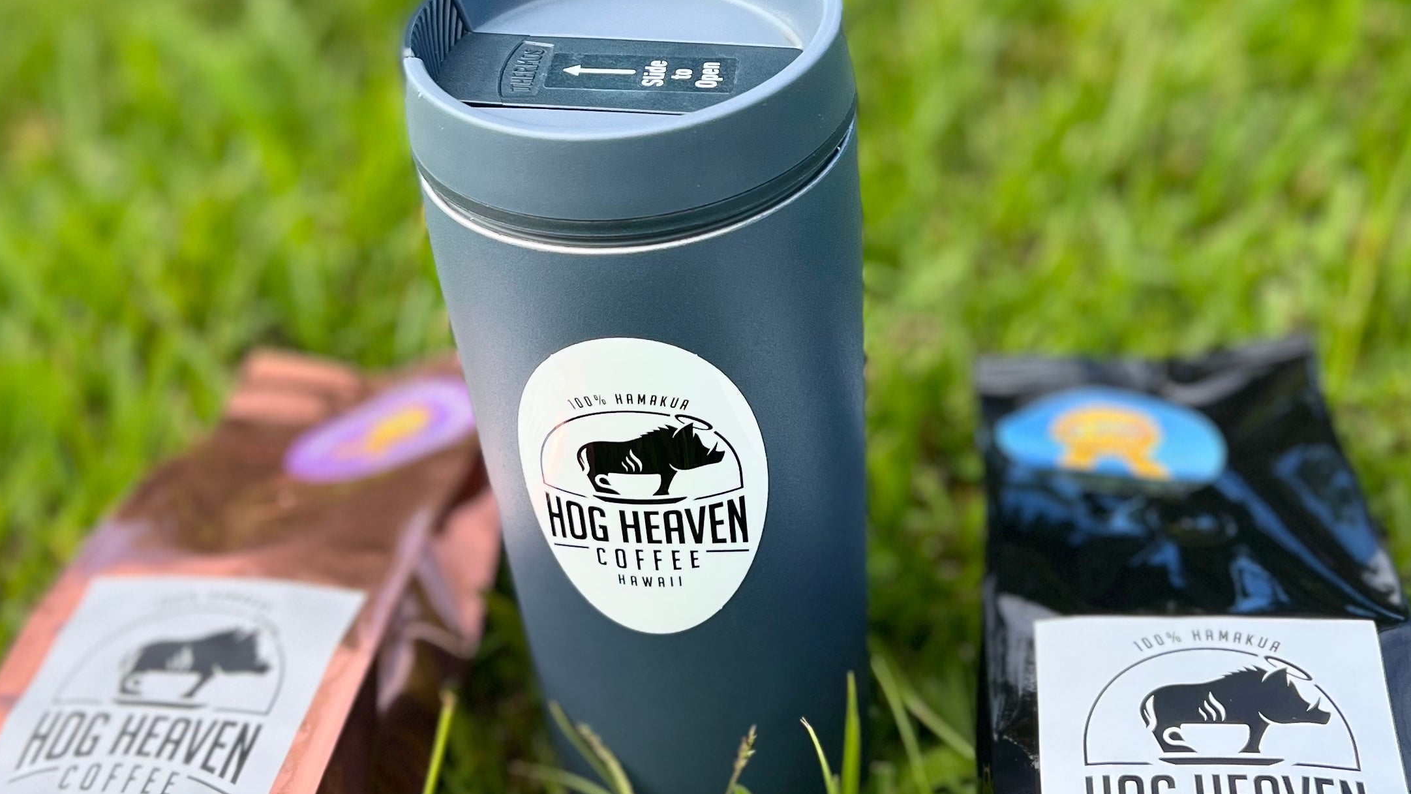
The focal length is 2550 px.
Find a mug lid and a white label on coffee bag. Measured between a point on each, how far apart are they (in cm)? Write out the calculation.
Mug lid: pixel (630, 82), depth ≈ 45.9 cm
White label on coffee bag: pixel (130, 771), depth ≈ 50.9 cm
Gap across the image ≈ 16.8 cm
Depth gap = 50.9 - 45.9 = 5.0 cm
Straight-line distance = sqrt(gap across the image^2 + depth gap^2) = sqrt(16.8^2 + 5.0^2) = 17.5 cm
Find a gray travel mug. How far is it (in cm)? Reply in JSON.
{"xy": [664, 340], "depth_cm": 45.6}
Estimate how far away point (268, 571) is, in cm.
55.2
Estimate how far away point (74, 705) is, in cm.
52.7
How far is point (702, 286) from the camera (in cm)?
45.1
